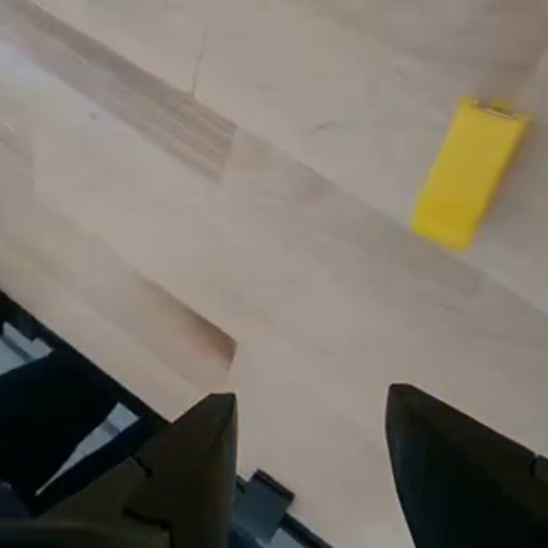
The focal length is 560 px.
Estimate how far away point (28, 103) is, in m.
0.260
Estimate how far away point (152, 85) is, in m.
0.214
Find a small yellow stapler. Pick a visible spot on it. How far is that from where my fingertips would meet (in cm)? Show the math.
Where the fingertips would meet: pixel (310, 407), depth ≈ 10.9 cm
Small yellow stapler: pixel (468, 169), depth ≈ 14.6 cm
Ahead = object depth − fingertip depth = 14.6 − 10.9 = 3.7 cm
Right of the fingertips ≈ 4.5 cm
Down from the fingertips ≈ -5.6 cm
Straight-line distance = √(ahead² + right² + down²) = √(3.7² + 4.5² + (-5.6)²) = 8.1 cm
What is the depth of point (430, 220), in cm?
15.7
